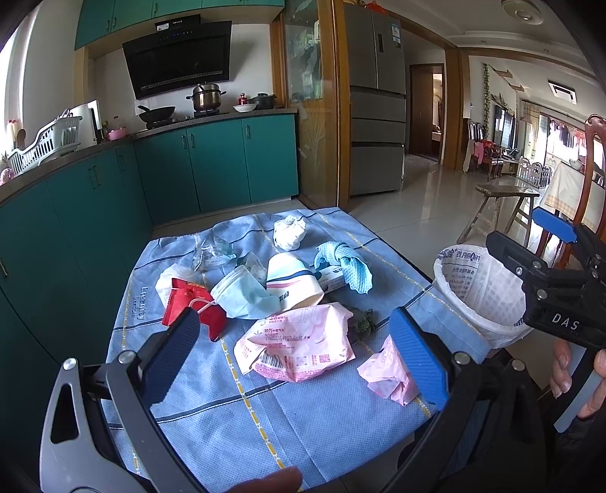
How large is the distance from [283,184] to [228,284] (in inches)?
68.98

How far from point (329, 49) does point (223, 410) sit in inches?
61.23

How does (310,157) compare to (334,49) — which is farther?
(310,157)

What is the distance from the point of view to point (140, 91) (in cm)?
140.9

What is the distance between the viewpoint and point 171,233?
1593 millimetres

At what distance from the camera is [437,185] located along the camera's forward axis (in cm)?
245.5

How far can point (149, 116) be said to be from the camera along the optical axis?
1366mm

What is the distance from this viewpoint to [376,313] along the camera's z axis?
0.313m

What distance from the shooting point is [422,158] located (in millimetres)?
3924

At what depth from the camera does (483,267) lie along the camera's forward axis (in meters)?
0.450

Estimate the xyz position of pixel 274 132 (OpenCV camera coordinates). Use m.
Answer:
(-0.145, -0.873, 1.675)

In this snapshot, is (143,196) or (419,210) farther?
(419,210)

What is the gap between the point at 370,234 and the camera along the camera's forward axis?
0.508 metres

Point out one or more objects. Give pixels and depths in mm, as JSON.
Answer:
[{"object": "teal rag", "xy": [347, 266], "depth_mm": 325}, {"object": "white-lined bin", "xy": [477, 288], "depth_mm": 472}, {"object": "pink printed wrapper", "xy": [299, 349], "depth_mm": 244}, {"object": "blue face mask", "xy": [242, 296], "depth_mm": 257}, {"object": "crumpled pink bag", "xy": [383, 374], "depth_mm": 192}, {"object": "white wad", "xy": [290, 233], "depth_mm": 451}]

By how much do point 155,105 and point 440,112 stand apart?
5.133 m

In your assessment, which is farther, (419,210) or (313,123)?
(419,210)

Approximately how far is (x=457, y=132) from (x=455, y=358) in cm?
456.0

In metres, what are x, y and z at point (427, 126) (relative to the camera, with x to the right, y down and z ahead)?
(2.914, -2.576, 3.998)
